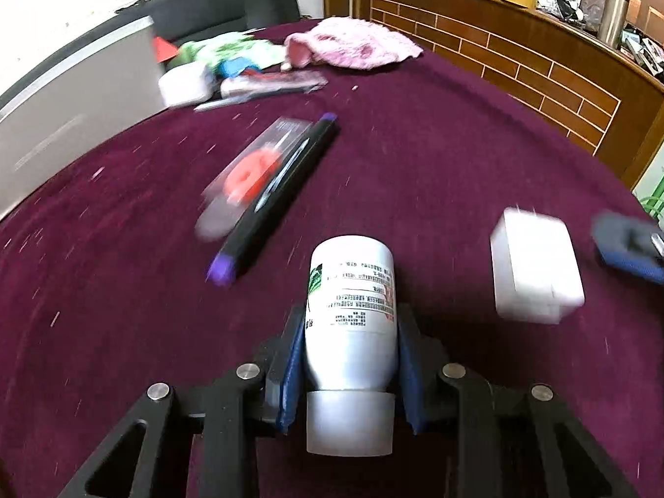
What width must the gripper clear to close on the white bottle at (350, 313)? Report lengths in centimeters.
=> 3.0
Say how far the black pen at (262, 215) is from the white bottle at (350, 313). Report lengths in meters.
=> 0.086
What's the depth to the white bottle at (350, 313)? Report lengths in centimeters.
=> 9.6
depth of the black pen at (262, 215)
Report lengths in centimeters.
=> 15.8
